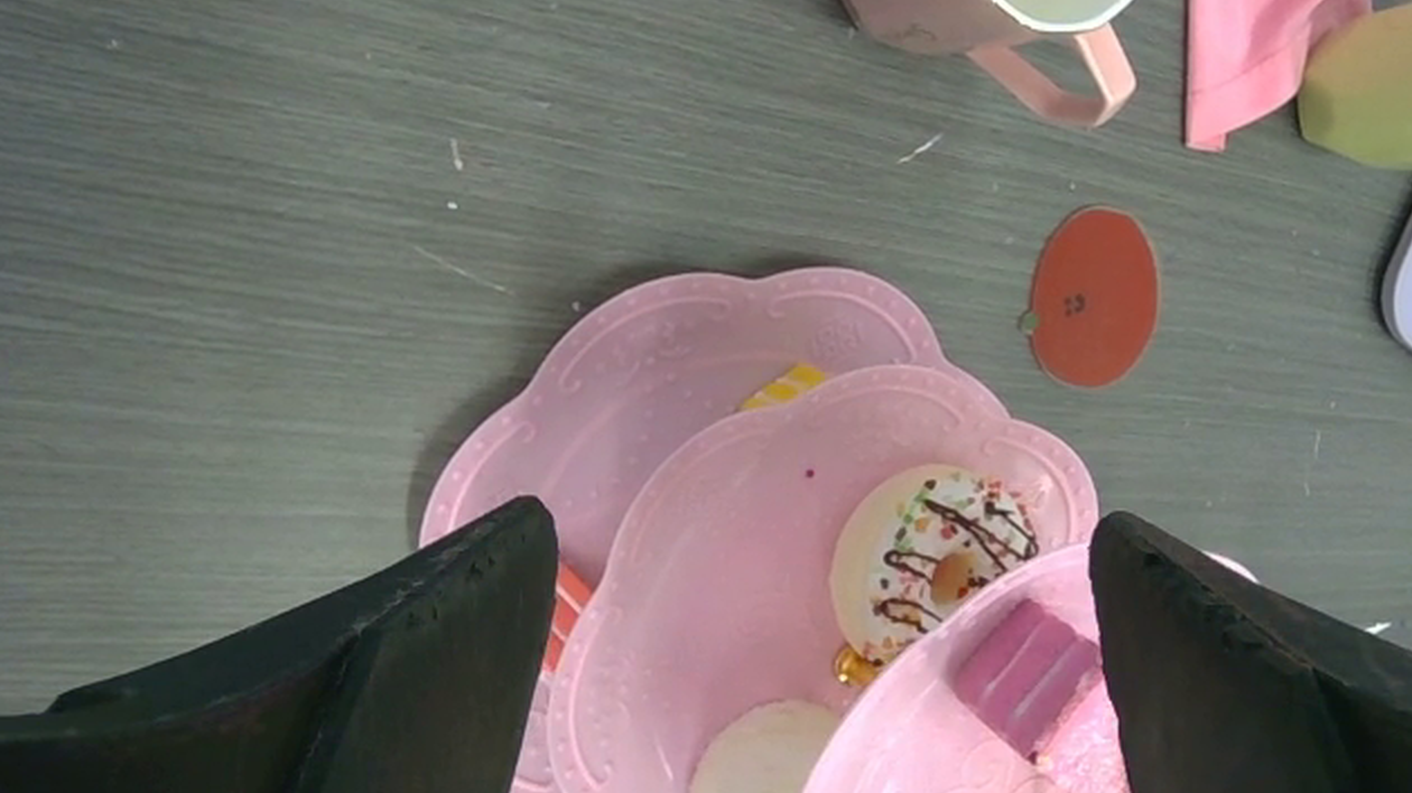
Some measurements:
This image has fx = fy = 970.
Input: To push the sprinkled doughnut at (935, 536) off the nearer of the photo's left and right edges, which side of it do I poke, right or left?
Output: Left
Input: A scanner reads this picture one horizontal line at a time, beginning with the bottom line. Which of the pink cake block at (1027, 673) or the sprinkled doughnut does it reach first?
Output: The pink cake block
Input: Sliding the camera sideways to centre the sprinkled doughnut, which way should it move, right or left?
Output: Right
